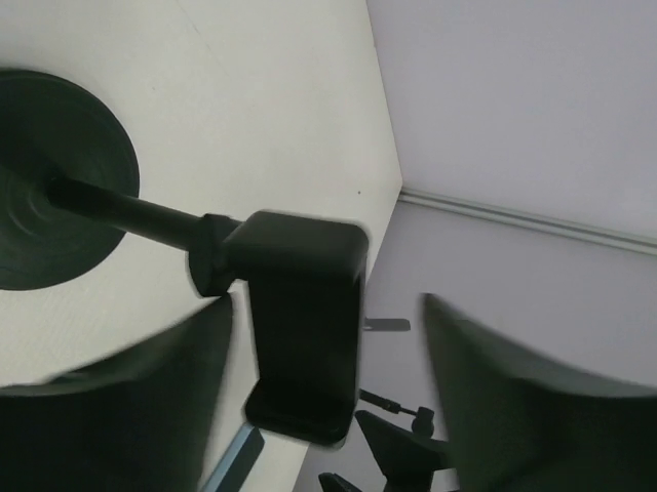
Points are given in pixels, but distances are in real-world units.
The segment joining the point at (256, 144) and the point at (320, 391) has a length of 28.7cm.
The camera is separated from the point at (256, 144) by 37.6cm.
In camera coordinates, the point at (327, 452) has a depth of 83.1cm.
The range from the camera to the point at (329, 88) is 48.0cm.
Given the point at (158, 267) and the point at (320, 391), the farther one from the lens is the point at (158, 267).
